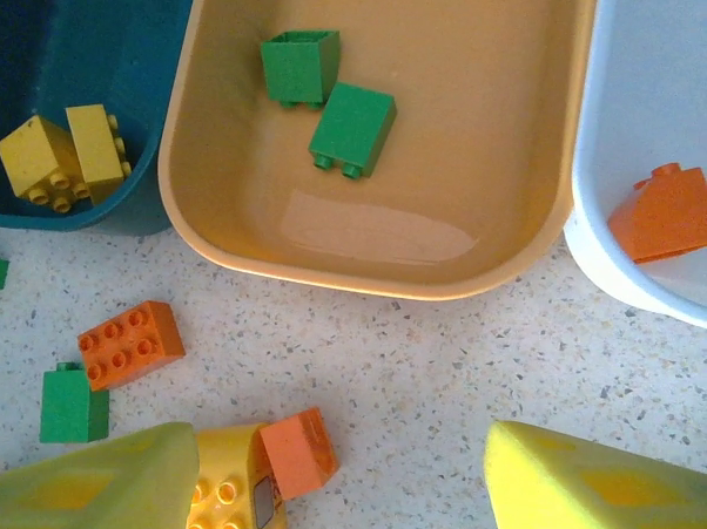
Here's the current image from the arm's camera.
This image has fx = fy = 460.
1. Tell me if the tool tip is pointed at the orange tray @ (449, 129) with no more than 4 cm of miss. Return JSON.
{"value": false}
2. Robot, how far forward along the tool axis is the orange tray @ (449, 129) from your fingertips, in centimetres? A rough figure will do. Return JSON.
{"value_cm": 17}
3. sideways move needed to align with the teal tray @ (14, 35), in centimetres? A rough figure will do. Return JSON. Count right as positive.
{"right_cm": -20}
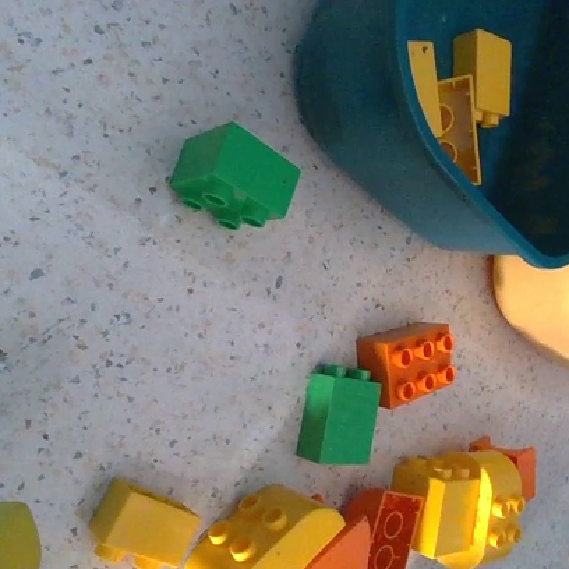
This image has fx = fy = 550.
4. Tell me if the tool tip is pointed at the yellow curved brick @ (261, 551) with no more than 4 cm of miss. Return JSON.
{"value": false}
5. Robot, how far forward along the tool axis is the yellow curved brick @ (261, 551) from your fingertips, in centimetres? A rough figure will do. Return JSON.
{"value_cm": 7}
6. sideways move needed to align with the lone green brick @ (233, 175), in centimetres? A rough figure will do. Return JSON. Use signs: + is right.
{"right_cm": -2}
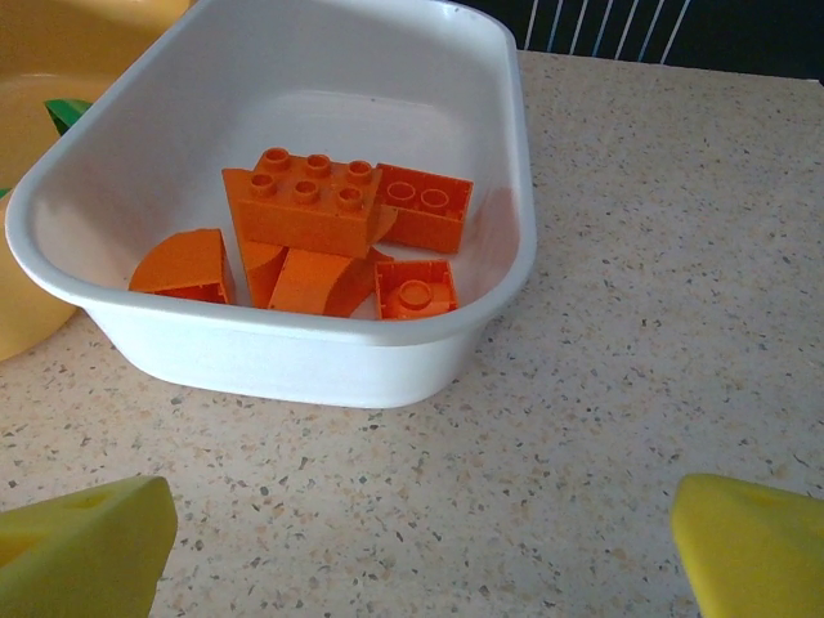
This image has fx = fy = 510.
7. Robot, how far forward along the tool axis is the white tray @ (296, 358) from your fingertips, in centimetres? A rough figure will do. Return JSON.
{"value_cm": 6}
8. sideways move needed to align with the white tray @ (296, 358), in centimetres? A rough figure will do. Return JSON. Use signs: + is right.
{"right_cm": -4}
